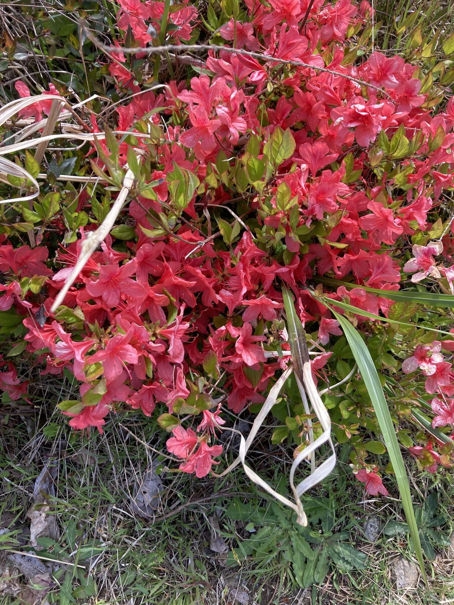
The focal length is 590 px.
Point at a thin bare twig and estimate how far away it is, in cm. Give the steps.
Pixel: (238, 51)
Endpoints: (102, 46), (390, 97)
Apparent size = √((390 − 102)² + (97 − 46)²) = 292 px
True size ≈ 23.0 cm
Distance from the camera = focal length × true size / apparent size = 590 × 23.0 / 292 = 46.5 cm
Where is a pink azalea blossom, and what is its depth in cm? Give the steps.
Pixel: (116, 284)
Endpoints: (86, 289), (142, 284)
Apparent size = √((142 − 86)² + (289 − 284)²) = 56 px
True size ≈ 4.8 cm
Distance from the camera = focal length × true size / apparent size = 590 × 4.8 / 56 = 50.6 cm
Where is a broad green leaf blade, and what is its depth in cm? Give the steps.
Pixel: (385, 427)
Endpoints: (332, 309), (426, 585)
Apparent size = √((426 − 332)² + (585 − 309)²) = 292 px
True size ≈ 26.5 cm
Distance from the camera = focal length × true size / apparent size = 590 × 26.5 / 292 = 53.5 cm
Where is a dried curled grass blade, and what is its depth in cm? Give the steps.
Pixel: (314, 400)
Endpoints: (284, 287), (306, 523)
Apparent size = √((306 − 284)² + (523 − 287)²) = 237 px
True size ≈ 21.4 cm
Distance from the camera = focal length × true size / apparent size = 590 × 21.4 / 237 = 53.3 cm
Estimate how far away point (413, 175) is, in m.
0.603
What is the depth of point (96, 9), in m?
0.725
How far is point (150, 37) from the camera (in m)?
0.636
